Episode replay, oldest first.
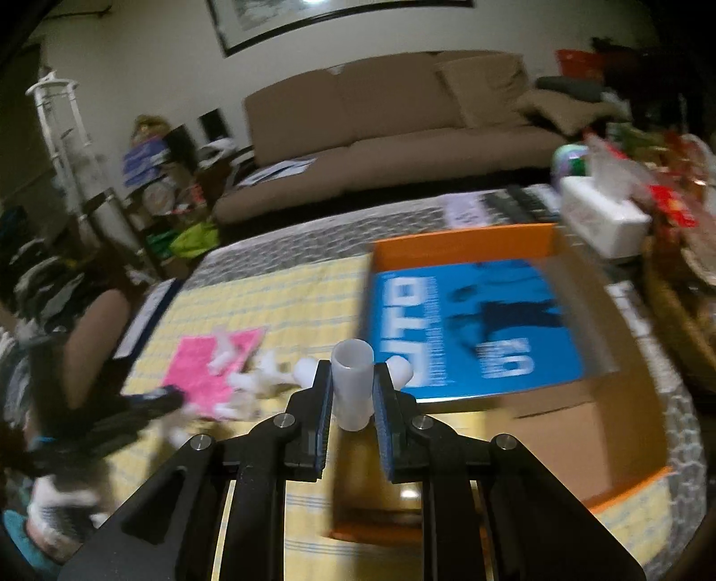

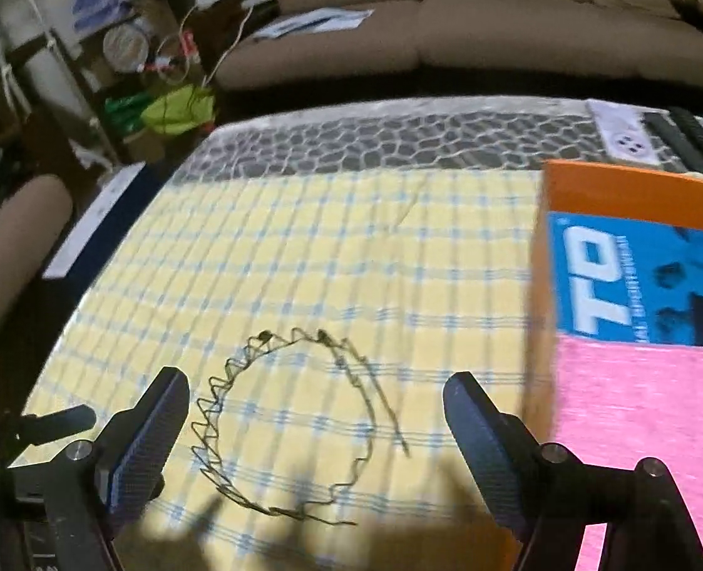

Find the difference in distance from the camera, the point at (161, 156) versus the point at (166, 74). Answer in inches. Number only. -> 12
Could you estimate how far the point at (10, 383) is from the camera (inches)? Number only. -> 23
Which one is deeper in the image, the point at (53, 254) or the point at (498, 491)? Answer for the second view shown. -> point at (53, 254)
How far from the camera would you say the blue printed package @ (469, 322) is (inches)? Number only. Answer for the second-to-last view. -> 9
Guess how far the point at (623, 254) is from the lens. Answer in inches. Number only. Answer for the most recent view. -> 8
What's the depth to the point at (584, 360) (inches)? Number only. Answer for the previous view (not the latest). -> 7
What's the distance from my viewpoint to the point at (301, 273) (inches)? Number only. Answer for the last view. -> 14
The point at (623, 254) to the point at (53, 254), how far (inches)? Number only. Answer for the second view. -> 40
